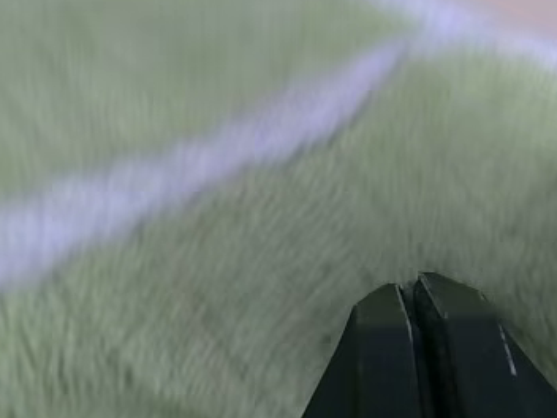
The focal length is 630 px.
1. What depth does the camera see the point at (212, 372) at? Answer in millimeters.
89 millimeters
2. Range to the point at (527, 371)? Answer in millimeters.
65 millimeters
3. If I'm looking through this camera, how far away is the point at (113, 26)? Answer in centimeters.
14 centimeters
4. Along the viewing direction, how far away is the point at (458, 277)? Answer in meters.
0.09 meters
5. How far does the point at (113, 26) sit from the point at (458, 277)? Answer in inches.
4 inches
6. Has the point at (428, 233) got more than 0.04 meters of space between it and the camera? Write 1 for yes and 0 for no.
1
